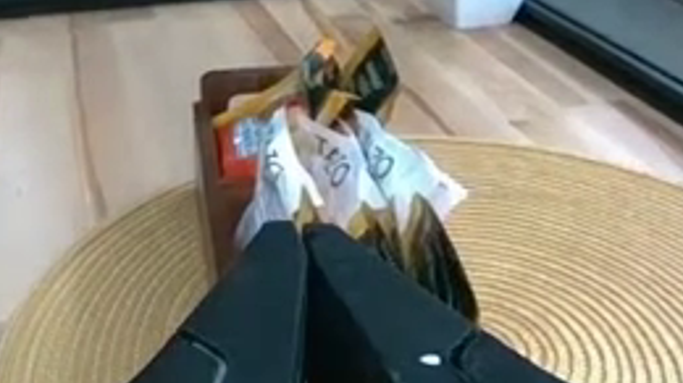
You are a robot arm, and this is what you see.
- the spot at pixel column 88, row 32 or the spot at pixel column 51, row 135 nearer camera: the spot at pixel column 51, row 135
- distance between the spot at pixel column 51, row 135 and the spot at pixel column 358, row 339: 45.8 centimeters
- depth at the spot at pixel column 584, row 237: 41.7 centimeters
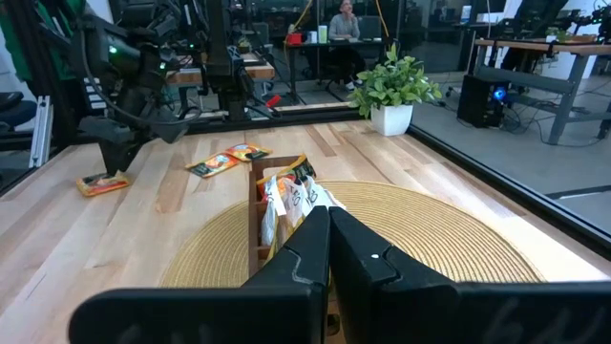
- the spot at pixel column 426, row 226 or the spot at pixel column 497, row 139 nearer camera: the spot at pixel column 426, row 226
- distance between the spot at pixel column 298, row 55 and the spot at pixel column 502, row 17: 232.8 centimeters
- depth at the spot at pixel column 536, row 152: 247.6 centimeters
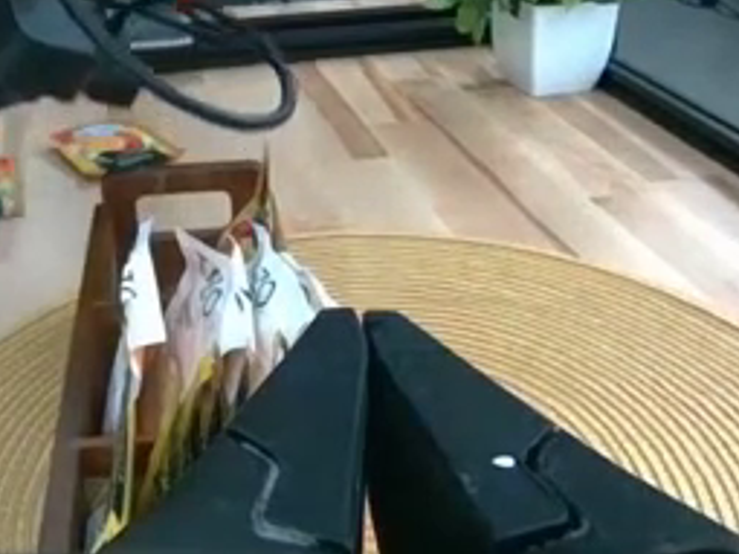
- the spot at pixel column 673, row 47 or the spot at pixel column 691, row 149 nearer camera: the spot at pixel column 691, row 149
- distance between the spot at pixel column 673, row 47 and the spot at pixel column 691, row 149: 305.0 centimeters
- depth at the spot at pixel column 291, row 178: 55.3 centimeters
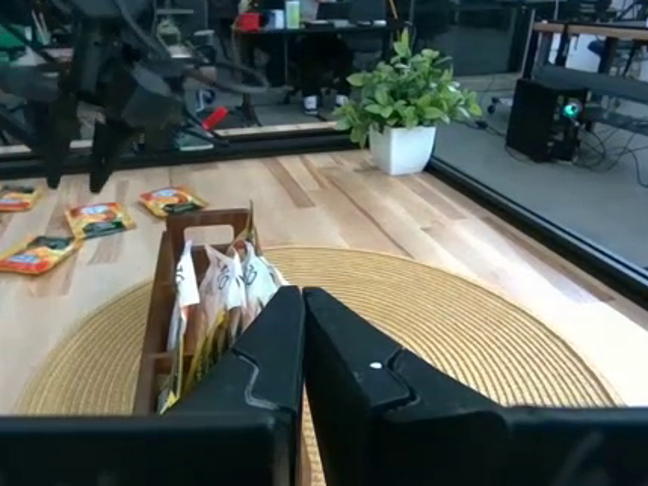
- the spot at pixel column 327, row 411 or the spot at pixel column 346, row 282 nearer camera: the spot at pixel column 327, row 411
- distance between the spot at pixel column 3, row 192 and the spot at pixel column 14, row 130: 8.8 centimeters
- depth at the spot at pixel column 3, row 192: 59.2 centimeters
